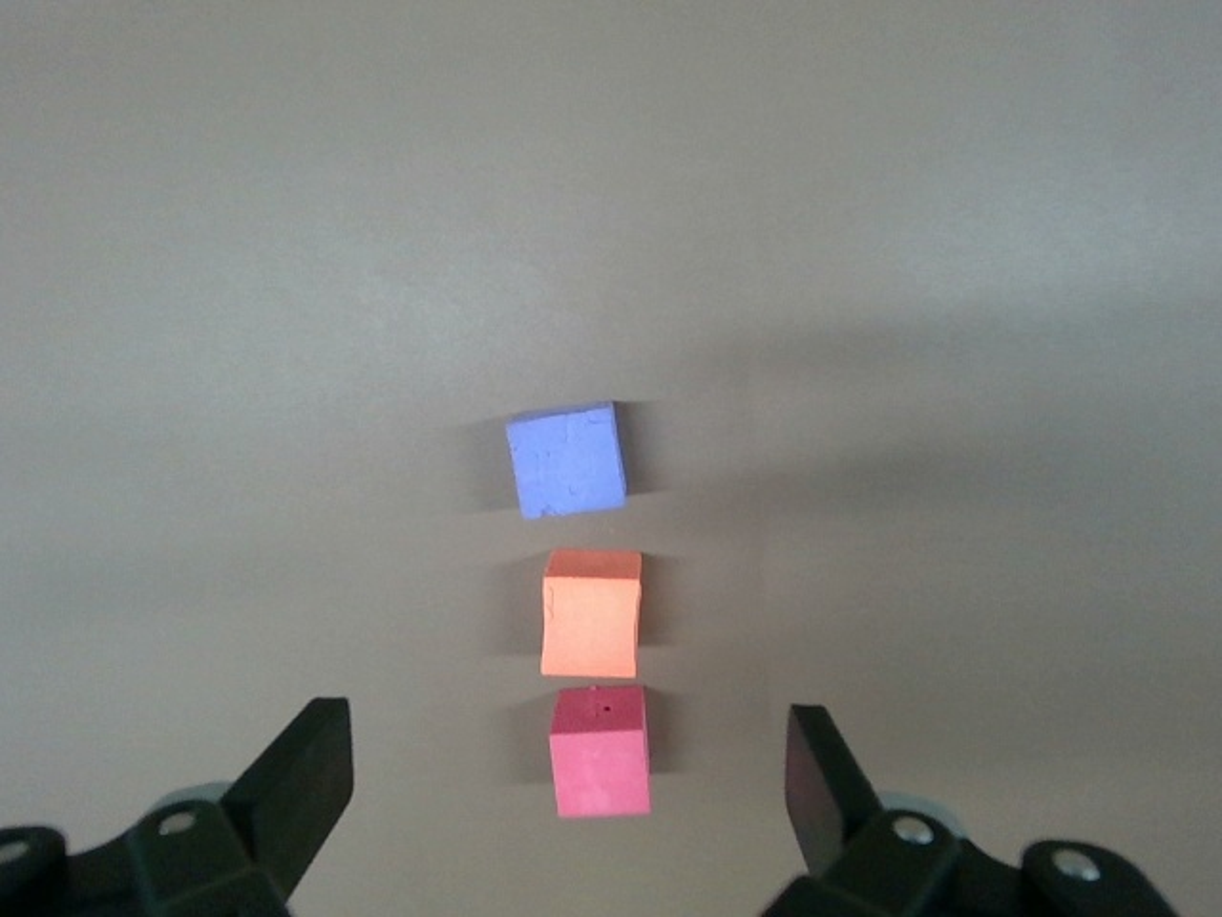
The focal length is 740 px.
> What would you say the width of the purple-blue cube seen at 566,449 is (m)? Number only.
0.062
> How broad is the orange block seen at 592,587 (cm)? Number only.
5.7
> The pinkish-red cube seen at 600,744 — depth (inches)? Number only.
18.4
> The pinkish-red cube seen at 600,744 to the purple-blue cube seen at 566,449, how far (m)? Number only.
0.189
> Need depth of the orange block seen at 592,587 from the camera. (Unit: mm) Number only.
448
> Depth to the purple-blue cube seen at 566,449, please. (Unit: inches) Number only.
17.0
